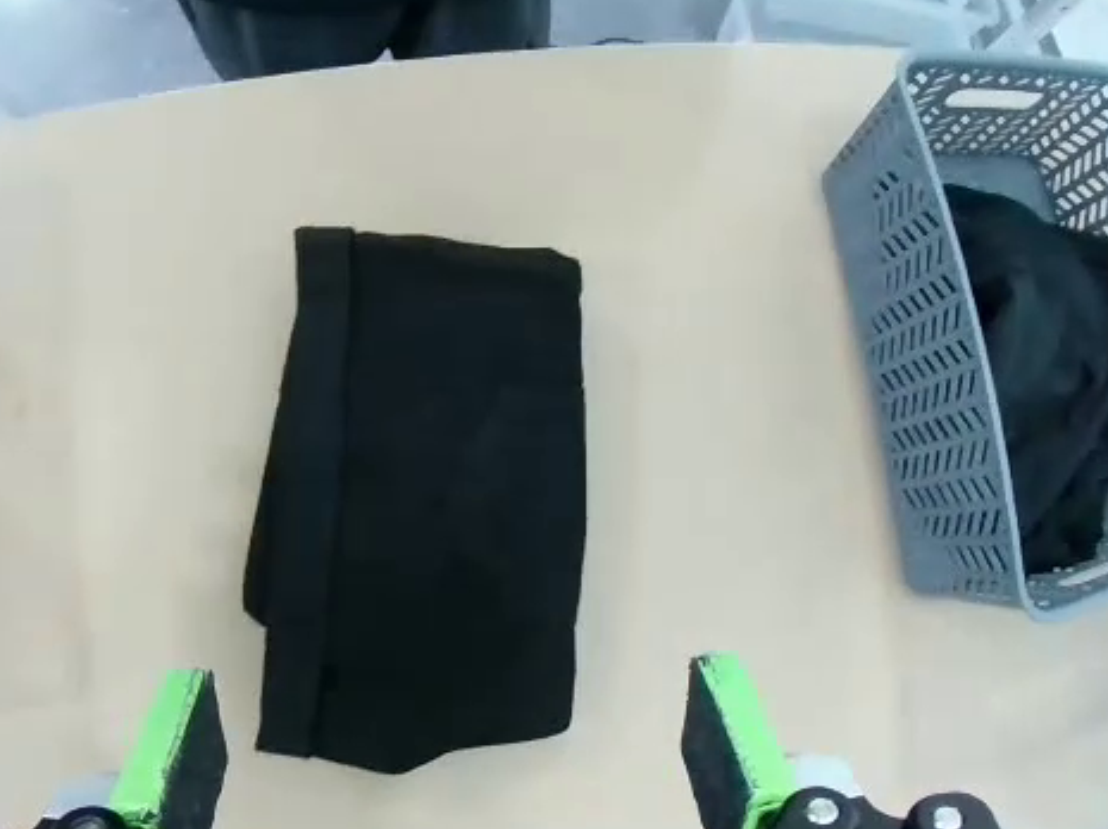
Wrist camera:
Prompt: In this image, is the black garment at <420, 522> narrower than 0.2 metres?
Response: yep

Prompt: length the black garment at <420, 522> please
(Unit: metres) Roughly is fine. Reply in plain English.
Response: In the real world, the longest dimension of the black garment at <420, 522> is about 0.26 metres.

